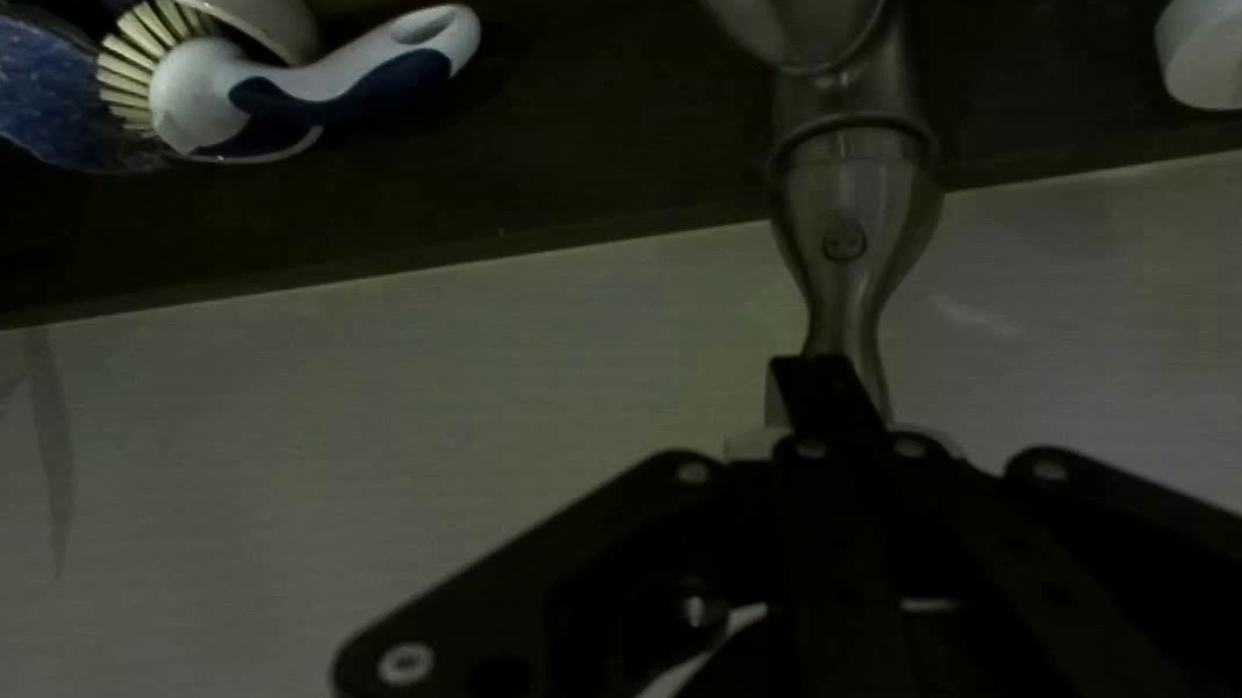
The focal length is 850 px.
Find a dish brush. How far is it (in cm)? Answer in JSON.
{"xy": [228, 107], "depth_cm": 37.0}
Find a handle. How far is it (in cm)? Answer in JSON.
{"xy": [373, 76], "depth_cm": 35.6}
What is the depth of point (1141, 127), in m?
0.312
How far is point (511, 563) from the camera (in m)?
0.101
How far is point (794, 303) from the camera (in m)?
0.357
